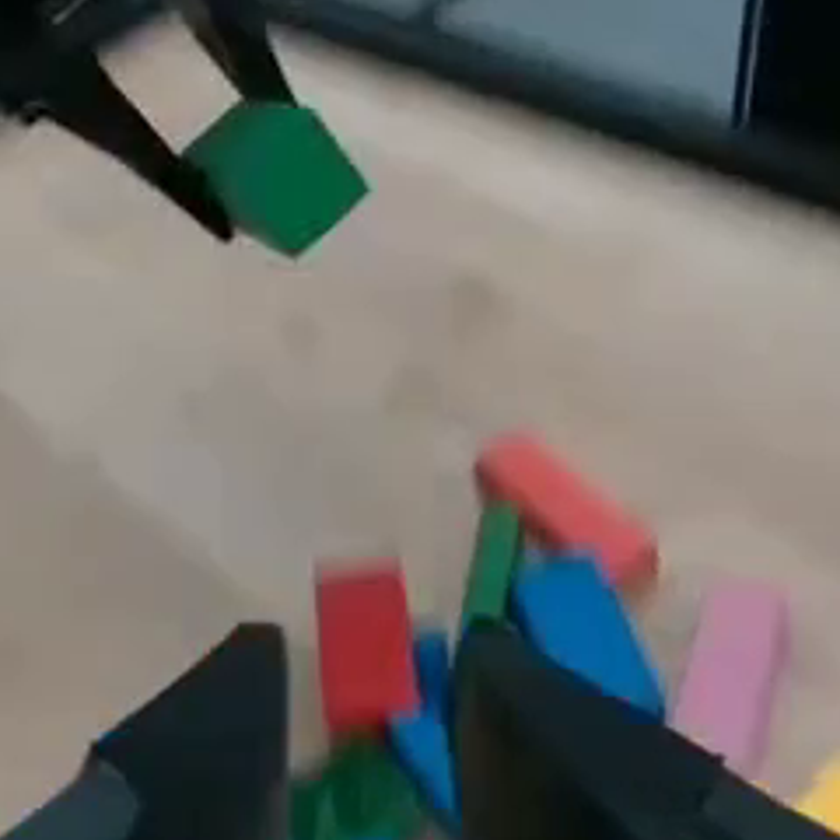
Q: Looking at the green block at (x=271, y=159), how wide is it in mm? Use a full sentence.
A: Width-wise, the green block at (x=271, y=159) comes in at 34 millimeters.
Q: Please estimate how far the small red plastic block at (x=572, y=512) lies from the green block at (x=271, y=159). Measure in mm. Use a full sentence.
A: Measured in 3D, the distance from the small red plastic block at (x=572, y=512) to the green block at (x=271, y=159) is 175 millimeters.
